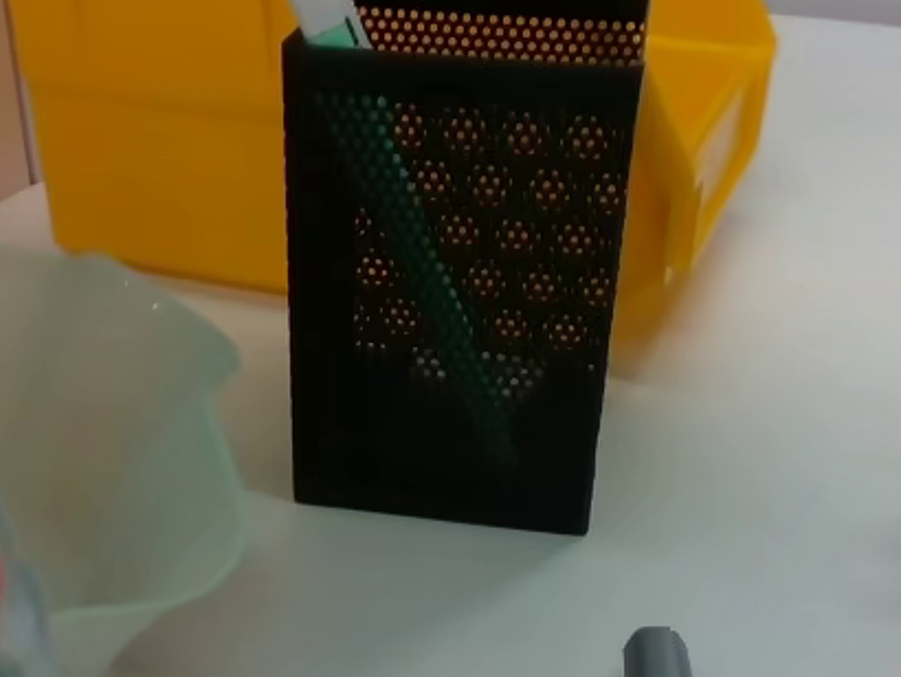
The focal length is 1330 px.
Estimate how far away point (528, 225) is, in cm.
27.8
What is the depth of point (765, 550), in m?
0.310
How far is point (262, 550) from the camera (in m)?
0.310
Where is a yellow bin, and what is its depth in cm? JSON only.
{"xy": [170, 84], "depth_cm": 39.6}
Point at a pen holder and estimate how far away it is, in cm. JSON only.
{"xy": [453, 256], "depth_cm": 28.5}
